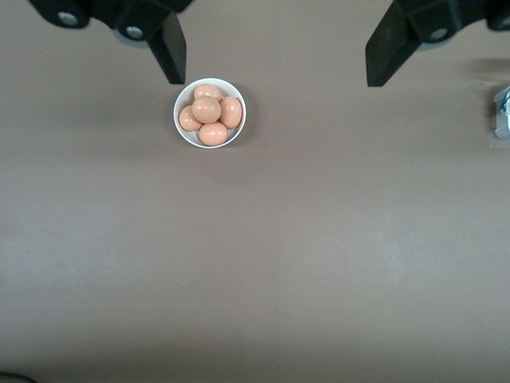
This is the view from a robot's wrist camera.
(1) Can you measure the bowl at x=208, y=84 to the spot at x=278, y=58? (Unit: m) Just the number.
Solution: 0.150
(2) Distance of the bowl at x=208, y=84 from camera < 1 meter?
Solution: Yes.
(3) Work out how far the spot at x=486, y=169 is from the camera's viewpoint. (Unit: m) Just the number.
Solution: 0.548
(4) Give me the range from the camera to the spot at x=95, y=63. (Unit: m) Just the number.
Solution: 0.562
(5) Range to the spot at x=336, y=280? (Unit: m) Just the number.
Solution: 0.530
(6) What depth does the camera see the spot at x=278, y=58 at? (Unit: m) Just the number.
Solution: 0.565
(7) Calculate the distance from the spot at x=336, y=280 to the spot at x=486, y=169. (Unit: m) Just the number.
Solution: 0.337
